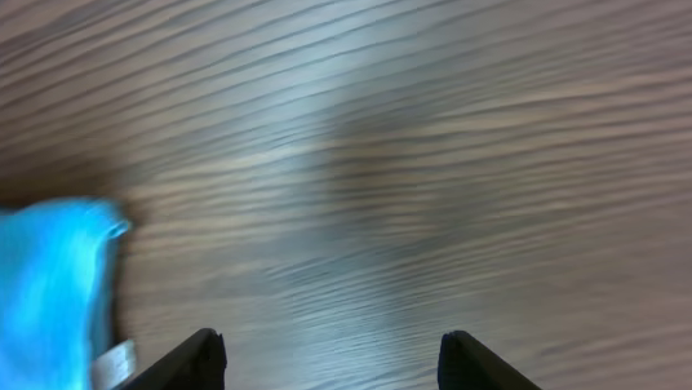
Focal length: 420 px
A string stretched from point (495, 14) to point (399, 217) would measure 12.6cm.
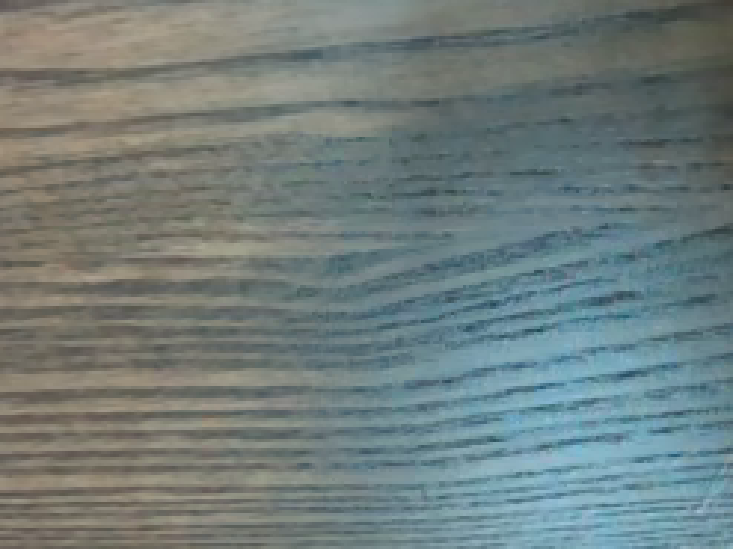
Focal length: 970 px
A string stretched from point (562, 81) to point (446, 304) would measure 3.7cm.
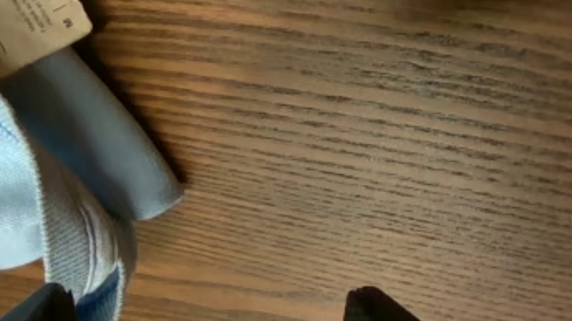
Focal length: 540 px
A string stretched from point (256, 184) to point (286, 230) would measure 1.8cm.
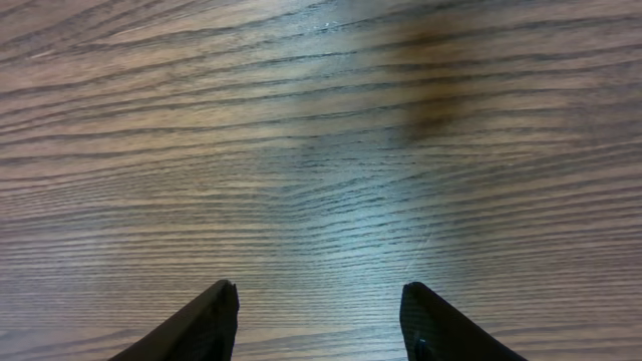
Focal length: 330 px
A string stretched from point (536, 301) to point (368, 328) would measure 8.2cm.
